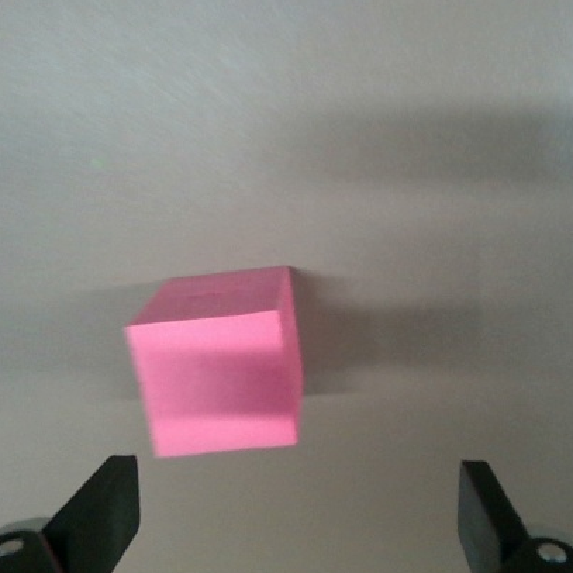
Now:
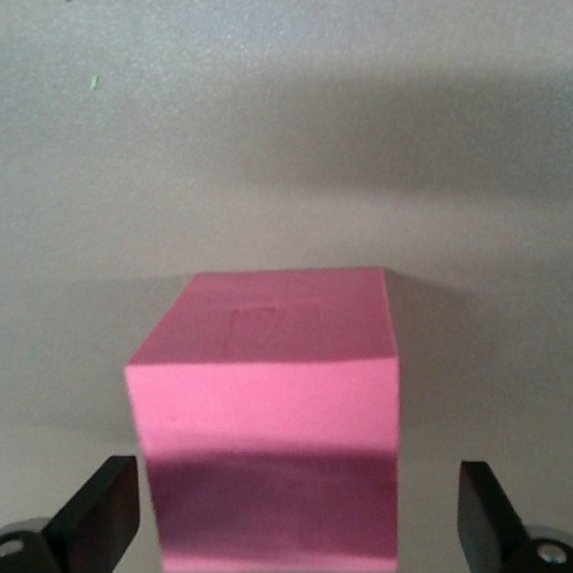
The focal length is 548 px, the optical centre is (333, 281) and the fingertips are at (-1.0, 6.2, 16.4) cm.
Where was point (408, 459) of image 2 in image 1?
[321, 393]
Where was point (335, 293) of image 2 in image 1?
[255, 282]
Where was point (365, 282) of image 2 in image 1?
[275, 275]
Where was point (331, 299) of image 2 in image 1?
[251, 285]
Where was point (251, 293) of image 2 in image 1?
[202, 286]
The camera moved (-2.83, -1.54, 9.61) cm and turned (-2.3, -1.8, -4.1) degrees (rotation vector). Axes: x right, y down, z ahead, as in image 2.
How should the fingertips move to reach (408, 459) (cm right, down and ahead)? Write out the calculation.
Match in image 1: (321, 393)
Lens distortion: small
Corrected for the turn = (321, 393) rotated by (2.3, 1.8, 4.1) degrees = (331, 370)
Shift in y = 370 − 459 = -89 px
Pixels from centre = 370 − 281 = 89 px
Depth = (focal length × move down − pixels from centre × move ahead) / shift = (548 × (-1.54) − 89 × 9.61) / (-89) = (-843.92 − 855.29) / (-89) = -1699.21 / (-89) = 19.1 cm
Right of the camera = (x − centre x) × depth / focal length = (408 − 333) × 19.1 / 548 = 2.6 cm
Down from the camera = (y − centre y) × depth / focal length = (459 − 281) × 19.1 / 548 = 6.2 cm
Offset = (right, down, depth) − fingertips = (2.6, 6.2, 19.1) − (-1.0, 6.2, 16.4) = (3.6, 0.0, 2.7) cm
Between the fingers? no
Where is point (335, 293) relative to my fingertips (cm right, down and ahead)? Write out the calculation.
Match in image 1: (255, 282)
Lens distortion: small
Corrected for the turn = (255, 282) rotated by (2.3, 1.8, 4.1) degrees = (273, 255)
Shift in x = 273 − 335 = -62 px
Pixels from centre = 273 − 333 = -60 px
Depth = (focal length × move right − pixels from centre × move ahead) / shift = (548 × (-2.83) − (-60) × 9.61) / (-62) = (-1550.84 − (-576.6)) / (-62) = -974.24 / (-62) = 15.7 cm
Right of the camera = (x − centre x) × depth / focal length = (335 − 333) × 15.7 / 548 = 0.1 cm
Down from the camera = (y − centre y) × depth / focal length = (293 − 281) × 15.7 / 548 = 0.3 cm
Offset = (right, down, depth) − fingertips = (0.1, 0.3, 15.7) − (-1.0, 6.2, 16.4) = (1.1, -5.9, -0.7) cm
Between the fingers? no
